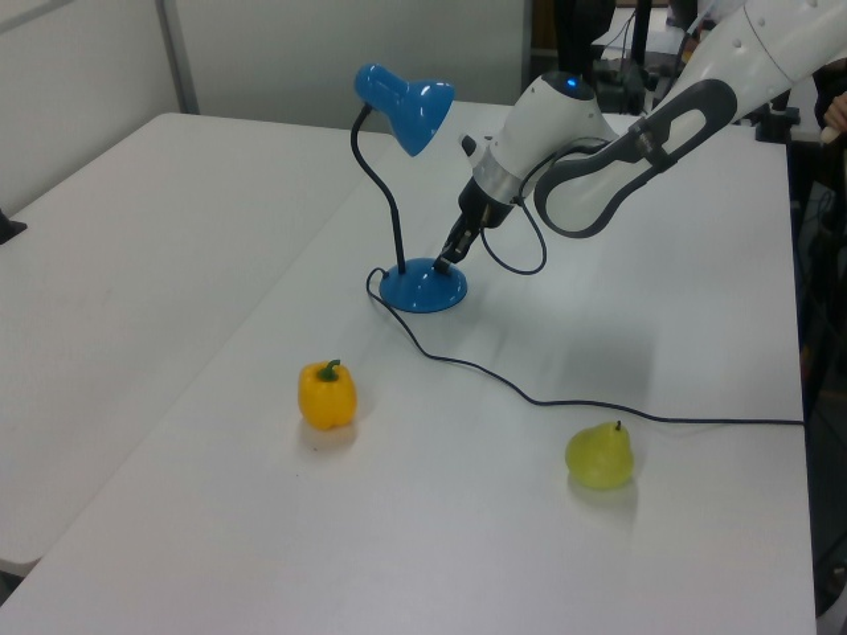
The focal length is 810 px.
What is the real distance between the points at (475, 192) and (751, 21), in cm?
40.2
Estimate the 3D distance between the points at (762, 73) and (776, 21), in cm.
5.3
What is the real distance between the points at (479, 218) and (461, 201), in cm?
3.8
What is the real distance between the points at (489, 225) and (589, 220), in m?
0.20
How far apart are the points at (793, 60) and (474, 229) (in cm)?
45.6
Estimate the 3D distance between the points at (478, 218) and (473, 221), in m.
0.01
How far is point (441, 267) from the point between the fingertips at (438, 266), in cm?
1.7
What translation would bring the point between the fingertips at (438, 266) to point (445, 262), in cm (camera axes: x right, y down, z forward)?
1.0, -0.4, -2.6
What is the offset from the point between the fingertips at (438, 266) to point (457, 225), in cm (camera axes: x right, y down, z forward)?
2.5, -5.5, -8.1
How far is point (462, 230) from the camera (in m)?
1.15
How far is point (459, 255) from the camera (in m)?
1.16
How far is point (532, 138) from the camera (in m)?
1.03
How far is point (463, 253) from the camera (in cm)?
115.4
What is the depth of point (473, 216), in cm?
113.9
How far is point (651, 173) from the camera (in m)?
0.94
